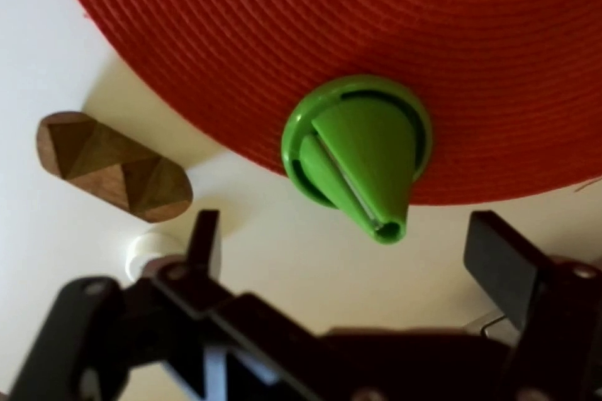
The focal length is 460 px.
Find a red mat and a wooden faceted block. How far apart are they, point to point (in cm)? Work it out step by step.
Red mat: pixel (208, 29), depth ≈ 19.8 cm
Wooden faceted block: pixel (114, 166), depth ≈ 20.8 cm
Offset across the image ≈ 7.3 cm
Depth offset = 20.8 − 19.8 = 1.0 cm
Total distance = √(offset across the image² + depth offset²) = √(7.3² + 1.0²) = 7.4 cm
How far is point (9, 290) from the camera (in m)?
0.28
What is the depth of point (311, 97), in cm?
20.5
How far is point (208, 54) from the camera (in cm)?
20.5
